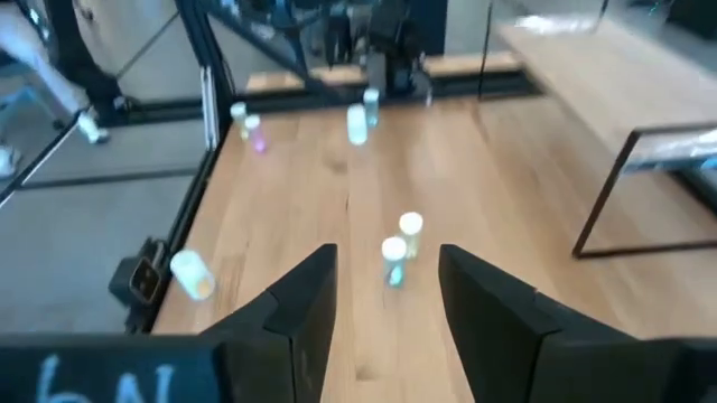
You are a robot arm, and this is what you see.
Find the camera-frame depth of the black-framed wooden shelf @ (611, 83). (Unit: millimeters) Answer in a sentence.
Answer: Seen from the camera, the black-framed wooden shelf @ (611, 83) lies at a depth of 448 mm.
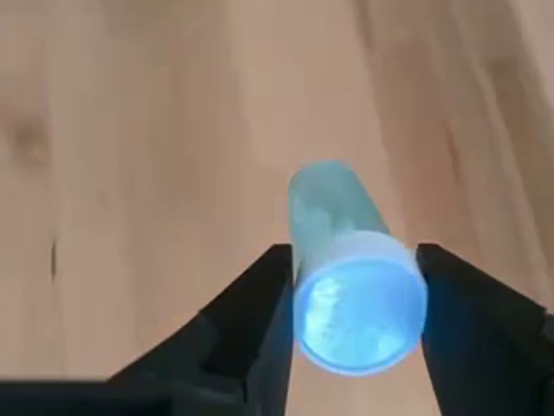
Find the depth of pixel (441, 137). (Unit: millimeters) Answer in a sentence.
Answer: Seen from the camera, pixel (441, 137) lies at a depth of 383 mm.
